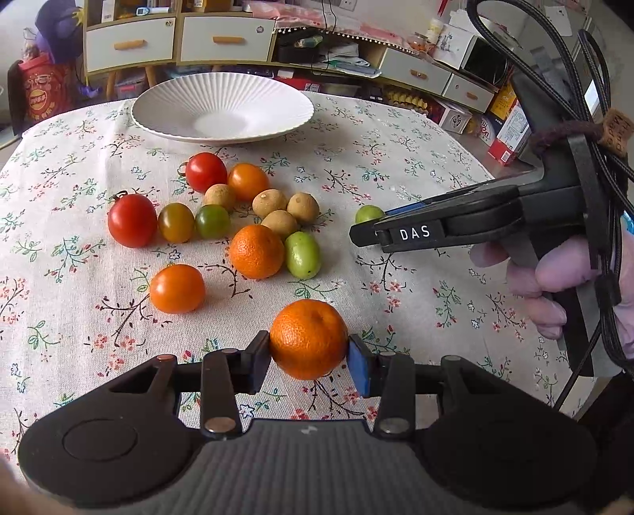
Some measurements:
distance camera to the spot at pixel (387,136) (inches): 16.0
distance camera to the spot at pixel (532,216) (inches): 3.9
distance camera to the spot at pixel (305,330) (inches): 5.1
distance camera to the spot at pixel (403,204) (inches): 11.7
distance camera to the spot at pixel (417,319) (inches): 8.2
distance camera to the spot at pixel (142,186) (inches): 9.0
